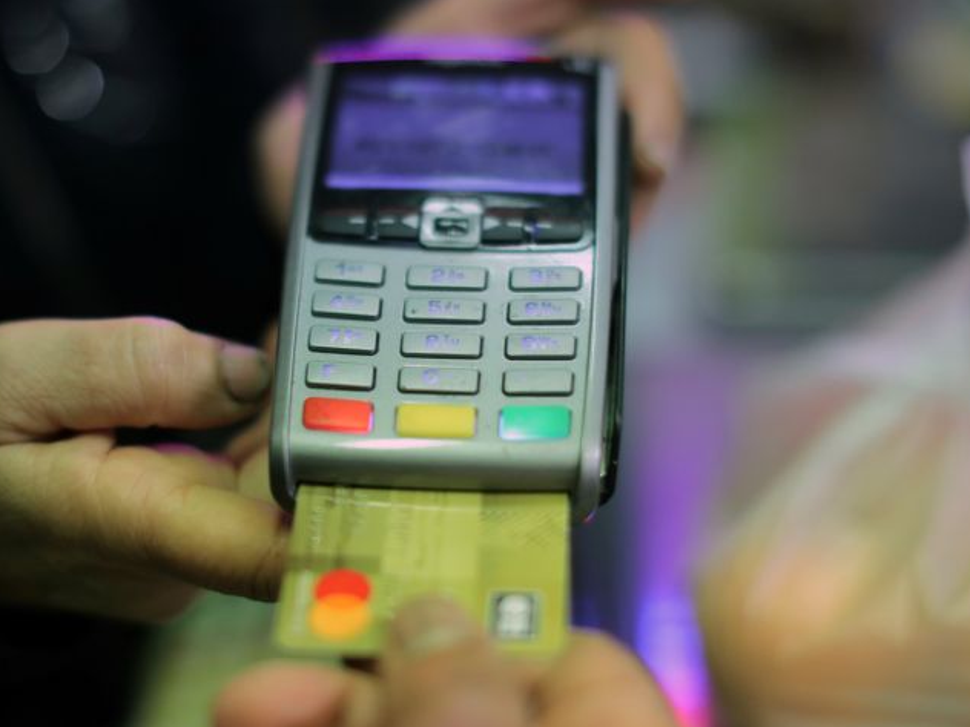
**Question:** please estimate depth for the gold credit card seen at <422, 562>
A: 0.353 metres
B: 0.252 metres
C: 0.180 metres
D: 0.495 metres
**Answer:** A

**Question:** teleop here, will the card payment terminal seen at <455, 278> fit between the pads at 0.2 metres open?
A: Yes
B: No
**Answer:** A

